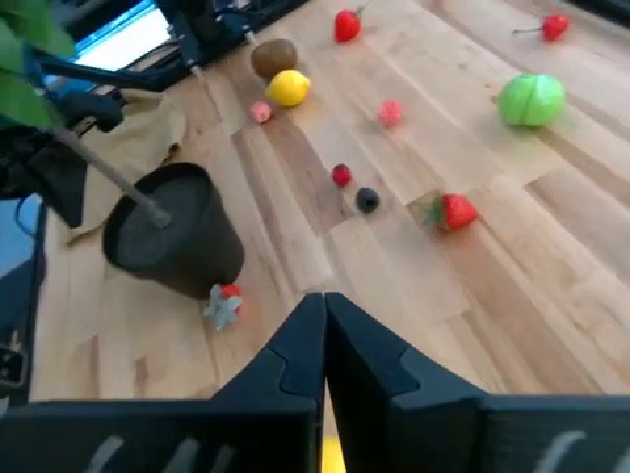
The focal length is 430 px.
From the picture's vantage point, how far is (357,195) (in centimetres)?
41.9

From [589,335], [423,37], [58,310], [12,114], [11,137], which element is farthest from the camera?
[423,37]

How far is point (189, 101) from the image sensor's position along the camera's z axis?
65.5 cm

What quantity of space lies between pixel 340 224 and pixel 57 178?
287 millimetres

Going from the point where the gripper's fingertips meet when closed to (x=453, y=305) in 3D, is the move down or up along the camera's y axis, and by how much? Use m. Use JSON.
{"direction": "down", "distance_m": 0.035}

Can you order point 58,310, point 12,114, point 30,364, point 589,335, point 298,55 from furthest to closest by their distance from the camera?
point 298,55, point 58,310, point 30,364, point 589,335, point 12,114

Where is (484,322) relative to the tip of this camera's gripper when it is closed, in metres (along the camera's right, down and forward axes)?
(0.122, 0.045, 0.214)

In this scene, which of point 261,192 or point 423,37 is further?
point 423,37

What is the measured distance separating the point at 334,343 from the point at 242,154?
475 millimetres

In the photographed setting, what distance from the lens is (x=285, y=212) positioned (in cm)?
45.6

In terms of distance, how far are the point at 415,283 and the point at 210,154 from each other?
0.333m

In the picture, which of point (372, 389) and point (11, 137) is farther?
point (11, 137)

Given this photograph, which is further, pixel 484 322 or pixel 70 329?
pixel 70 329

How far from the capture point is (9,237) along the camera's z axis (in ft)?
7.101

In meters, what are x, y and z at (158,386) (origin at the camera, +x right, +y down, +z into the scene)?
(-0.147, 0.141, 0.389)

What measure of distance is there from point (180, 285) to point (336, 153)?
0.730 feet

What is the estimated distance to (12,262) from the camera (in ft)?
6.587

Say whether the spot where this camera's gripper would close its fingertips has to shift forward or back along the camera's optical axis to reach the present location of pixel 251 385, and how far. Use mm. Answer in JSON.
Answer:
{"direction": "back", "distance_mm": 48}

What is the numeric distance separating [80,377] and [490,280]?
40.5 centimetres

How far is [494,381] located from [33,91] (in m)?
0.330

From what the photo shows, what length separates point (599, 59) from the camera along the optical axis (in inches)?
16.65

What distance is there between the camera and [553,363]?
0.967 feet

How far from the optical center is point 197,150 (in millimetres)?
576

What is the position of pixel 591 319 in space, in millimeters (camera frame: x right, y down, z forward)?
(189, 57, 302)

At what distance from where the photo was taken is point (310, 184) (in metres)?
0.465

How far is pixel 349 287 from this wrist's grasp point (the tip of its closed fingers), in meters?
0.272

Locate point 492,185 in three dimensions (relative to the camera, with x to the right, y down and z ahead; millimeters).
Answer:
(157, -45, 387)
